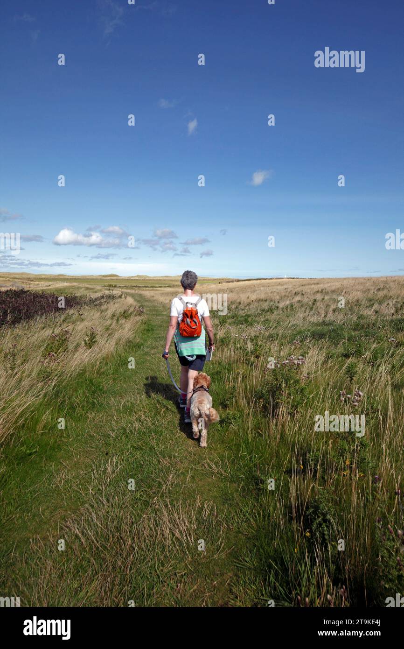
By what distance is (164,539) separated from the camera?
2771 millimetres

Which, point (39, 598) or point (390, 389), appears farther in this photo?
point (390, 389)

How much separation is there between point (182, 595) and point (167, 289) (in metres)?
71.3

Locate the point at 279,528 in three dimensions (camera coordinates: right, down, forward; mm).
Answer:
(734, 1928, 2814)

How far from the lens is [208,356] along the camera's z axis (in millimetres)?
5488

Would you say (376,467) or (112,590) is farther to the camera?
(376,467)

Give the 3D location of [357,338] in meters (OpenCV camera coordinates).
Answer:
(4.91, 0.45, 9.43)

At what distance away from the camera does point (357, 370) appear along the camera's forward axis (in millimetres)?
6047

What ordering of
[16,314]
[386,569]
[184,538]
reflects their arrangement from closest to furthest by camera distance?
1. [386,569]
2. [184,538]
3. [16,314]

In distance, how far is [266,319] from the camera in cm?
1495

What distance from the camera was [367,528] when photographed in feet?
8.11

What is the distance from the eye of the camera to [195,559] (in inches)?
104

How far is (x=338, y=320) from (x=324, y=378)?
26.2 feet

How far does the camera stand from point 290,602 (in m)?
2.22

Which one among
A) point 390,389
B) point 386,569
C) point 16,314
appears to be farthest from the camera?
point 16,314

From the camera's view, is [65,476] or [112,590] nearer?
[112,590]

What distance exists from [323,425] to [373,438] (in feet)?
2.11

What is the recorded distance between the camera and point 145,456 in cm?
417

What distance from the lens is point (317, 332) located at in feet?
35.7

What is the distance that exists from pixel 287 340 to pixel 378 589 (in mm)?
8194

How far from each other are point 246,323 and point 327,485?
1112 centimetres

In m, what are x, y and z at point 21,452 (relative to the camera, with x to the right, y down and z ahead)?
(-2.47, 1.75, 4.07)

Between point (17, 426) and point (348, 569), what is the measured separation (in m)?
4.36
